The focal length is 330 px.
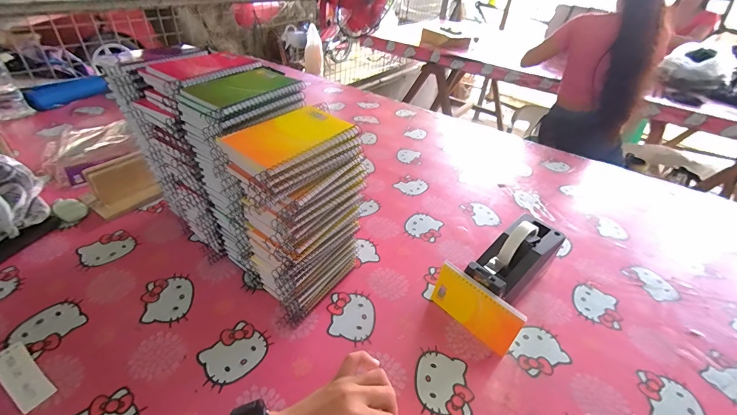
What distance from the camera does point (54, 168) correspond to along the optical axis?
760 mm

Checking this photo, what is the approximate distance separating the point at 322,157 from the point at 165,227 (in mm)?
422

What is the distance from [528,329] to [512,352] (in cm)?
5.2

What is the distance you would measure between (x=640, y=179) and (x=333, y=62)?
1.82 metres

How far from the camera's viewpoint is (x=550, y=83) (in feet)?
5.72

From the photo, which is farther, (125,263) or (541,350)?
(125,263)

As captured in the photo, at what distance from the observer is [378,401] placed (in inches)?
12.55

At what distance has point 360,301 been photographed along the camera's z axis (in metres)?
0.53

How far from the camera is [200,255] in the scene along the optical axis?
568 millimetres

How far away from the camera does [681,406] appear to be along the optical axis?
435 millimetres

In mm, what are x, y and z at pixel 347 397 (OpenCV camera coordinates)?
(-19, 176, 311)

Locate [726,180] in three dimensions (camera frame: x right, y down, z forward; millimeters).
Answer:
(1724, -129, 1612)

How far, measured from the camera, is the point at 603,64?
136.7 centimetres

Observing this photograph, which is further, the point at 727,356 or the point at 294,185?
the point at 727,356

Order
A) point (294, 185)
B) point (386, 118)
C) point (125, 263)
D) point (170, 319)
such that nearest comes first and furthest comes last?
point (294, 185)
point (170, 319)
point (125, 263)
point (386, 118)

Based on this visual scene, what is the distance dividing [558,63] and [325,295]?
2199mm

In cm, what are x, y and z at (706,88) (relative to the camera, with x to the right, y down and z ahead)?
(166.9, -58.7, 165.4)

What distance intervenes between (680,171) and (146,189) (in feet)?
8.40

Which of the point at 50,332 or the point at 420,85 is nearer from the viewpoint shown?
the point at 50,332

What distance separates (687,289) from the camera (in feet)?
1.96

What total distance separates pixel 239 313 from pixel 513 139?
0.95 meters

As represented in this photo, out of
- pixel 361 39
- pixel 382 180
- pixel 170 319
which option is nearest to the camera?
pixel 170 319

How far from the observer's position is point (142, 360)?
431 millimetres
